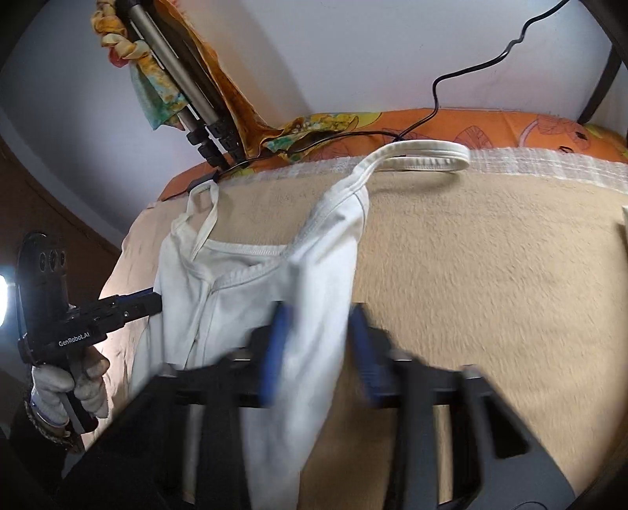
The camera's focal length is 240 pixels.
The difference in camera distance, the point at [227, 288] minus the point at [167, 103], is -0.038 m.
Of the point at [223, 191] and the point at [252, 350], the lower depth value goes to the point at [252, 350].
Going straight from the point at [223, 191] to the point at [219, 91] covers 0.129 m.
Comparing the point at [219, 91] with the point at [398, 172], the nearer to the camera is the point at [398, 172].
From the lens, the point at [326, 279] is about 0.131 m away.
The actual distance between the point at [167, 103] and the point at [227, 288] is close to 0.239 m.
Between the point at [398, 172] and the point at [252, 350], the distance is 0.147 m.
